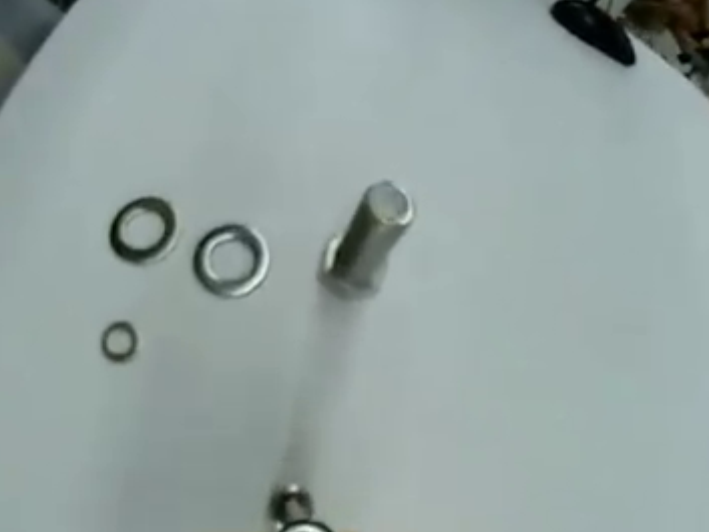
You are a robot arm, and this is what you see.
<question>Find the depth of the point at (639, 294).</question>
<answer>252 millimeters</answer>
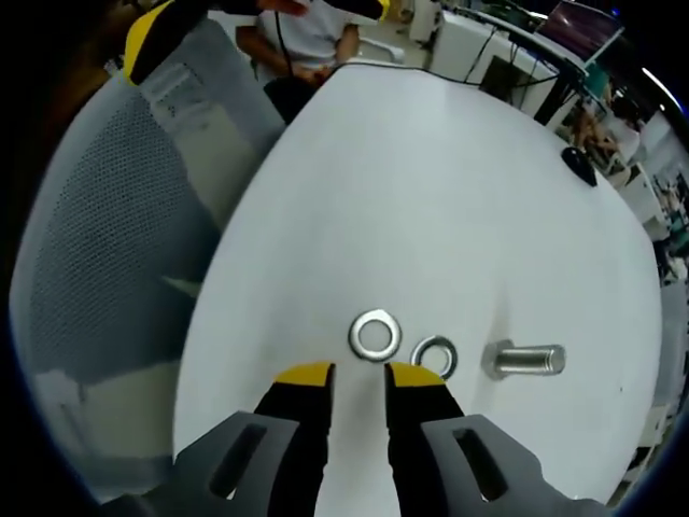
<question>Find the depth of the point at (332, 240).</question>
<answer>168 millimeters</answer>
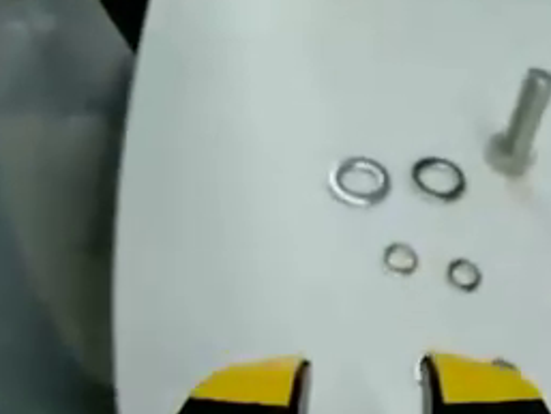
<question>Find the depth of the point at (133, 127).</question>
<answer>292 millimeters</answer>
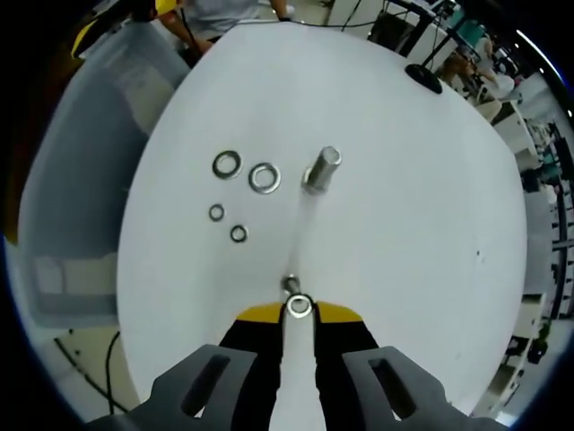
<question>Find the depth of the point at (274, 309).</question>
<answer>93 millimeters</answer>
